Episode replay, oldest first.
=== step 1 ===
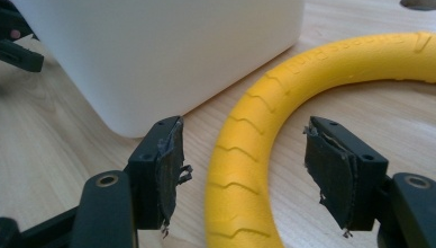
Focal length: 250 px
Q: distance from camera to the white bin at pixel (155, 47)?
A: Looks like 177 mm.
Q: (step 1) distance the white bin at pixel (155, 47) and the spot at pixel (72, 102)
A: That's roughly 179 mm.
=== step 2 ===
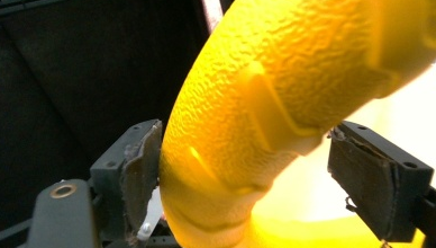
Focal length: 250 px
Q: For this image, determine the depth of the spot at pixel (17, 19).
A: Around 853 mm.
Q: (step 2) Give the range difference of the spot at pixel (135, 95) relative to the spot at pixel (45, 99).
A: That's about 204 mm.
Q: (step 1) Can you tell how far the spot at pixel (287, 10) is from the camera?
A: Its depth is about 244 mm.
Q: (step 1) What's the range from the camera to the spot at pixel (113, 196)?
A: Estimated at 62 mm.
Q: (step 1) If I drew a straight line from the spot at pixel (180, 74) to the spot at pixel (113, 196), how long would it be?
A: Roughly 153 mm in a straight line.
